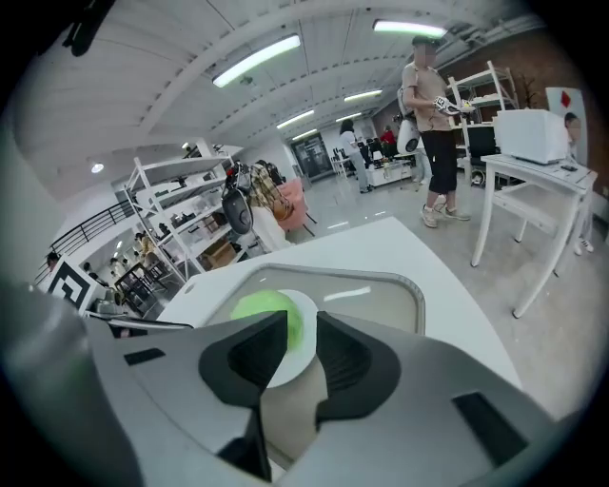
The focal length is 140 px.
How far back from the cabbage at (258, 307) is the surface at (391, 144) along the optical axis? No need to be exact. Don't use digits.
Three hundred forty-nine centimetres.

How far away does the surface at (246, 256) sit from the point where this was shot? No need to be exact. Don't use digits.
Two hundred thirty-four centimetres.

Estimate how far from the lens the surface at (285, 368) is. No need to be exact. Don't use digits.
Fourteen centimetres.

